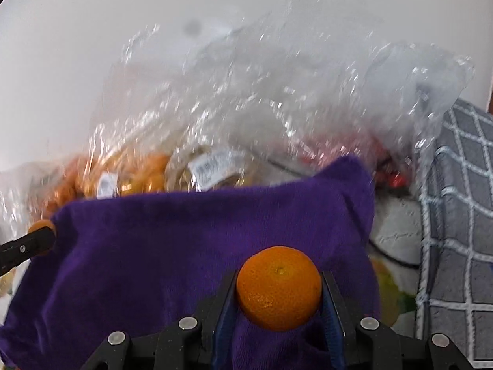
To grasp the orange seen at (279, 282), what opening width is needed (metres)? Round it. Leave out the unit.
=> 0.04
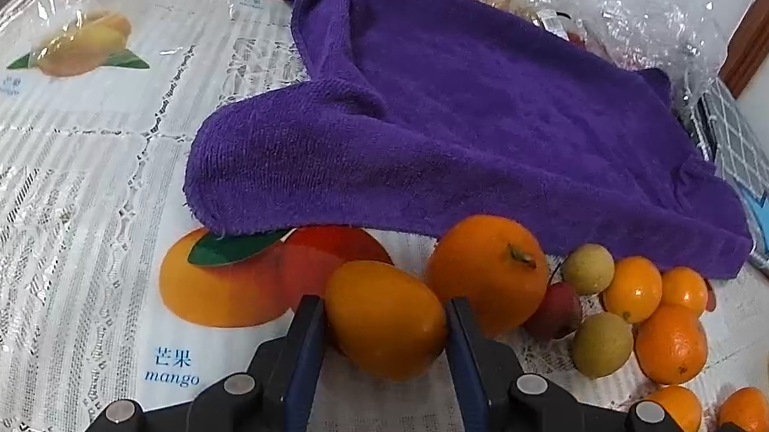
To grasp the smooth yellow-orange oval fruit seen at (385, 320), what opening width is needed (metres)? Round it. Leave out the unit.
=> 0.04
